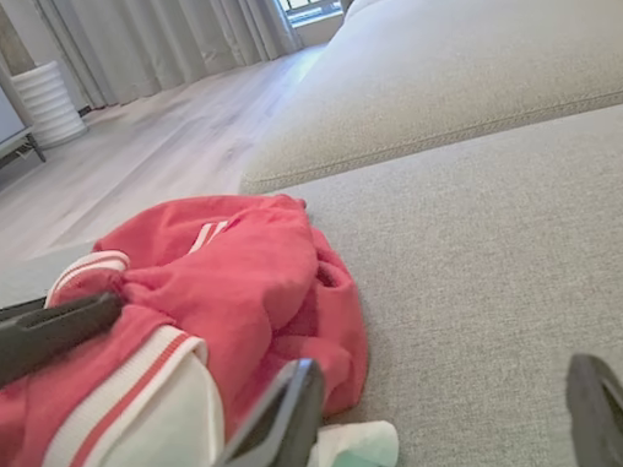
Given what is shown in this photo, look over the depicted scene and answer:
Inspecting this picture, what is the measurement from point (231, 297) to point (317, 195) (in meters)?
0.252

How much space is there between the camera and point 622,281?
0.232 meters

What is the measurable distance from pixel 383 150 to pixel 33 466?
527 mm

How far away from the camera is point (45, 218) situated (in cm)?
230.9

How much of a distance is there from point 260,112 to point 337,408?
2.562m

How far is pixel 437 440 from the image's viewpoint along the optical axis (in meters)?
0.198

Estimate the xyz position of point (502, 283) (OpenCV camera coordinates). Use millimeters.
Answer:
(84, 21, 258)

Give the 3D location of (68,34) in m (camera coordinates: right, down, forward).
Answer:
(-1.407, -1.152, 4.119)

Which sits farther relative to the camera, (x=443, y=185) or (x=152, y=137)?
(x=152, y=137)

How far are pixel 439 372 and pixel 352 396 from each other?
0.114 feet

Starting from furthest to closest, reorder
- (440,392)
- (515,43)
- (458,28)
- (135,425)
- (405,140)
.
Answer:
1. (458,28)
2. (515,43)
3. (405,140)
4. (440,392)
5. (135,425)

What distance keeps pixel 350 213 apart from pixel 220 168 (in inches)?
71.08

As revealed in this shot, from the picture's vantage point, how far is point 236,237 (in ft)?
0.851

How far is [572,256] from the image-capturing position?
0.845 ft

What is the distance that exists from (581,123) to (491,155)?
7.4cm

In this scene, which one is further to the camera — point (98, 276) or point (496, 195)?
point (496, 195)

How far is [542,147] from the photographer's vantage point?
1.270 feet

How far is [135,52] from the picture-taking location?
13.454ft

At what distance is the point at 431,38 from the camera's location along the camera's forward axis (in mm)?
903

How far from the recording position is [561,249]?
0.871ft

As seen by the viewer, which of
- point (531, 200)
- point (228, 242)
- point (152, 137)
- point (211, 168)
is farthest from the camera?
point (152, 137)

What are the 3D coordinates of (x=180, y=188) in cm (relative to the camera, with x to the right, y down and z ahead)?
(-40.3, -13.5, 208.1)

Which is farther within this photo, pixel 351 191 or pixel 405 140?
pixel 405 140
